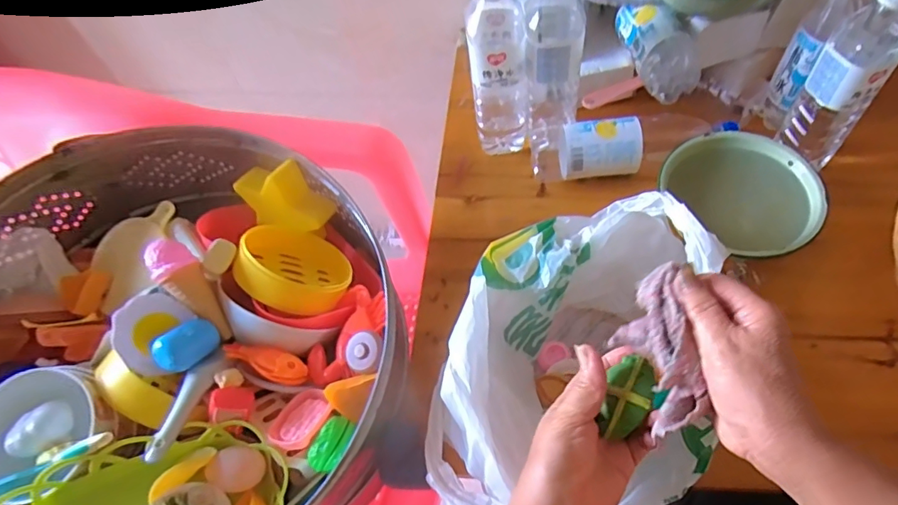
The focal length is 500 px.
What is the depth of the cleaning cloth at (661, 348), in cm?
33.9
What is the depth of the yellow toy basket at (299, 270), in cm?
47.7
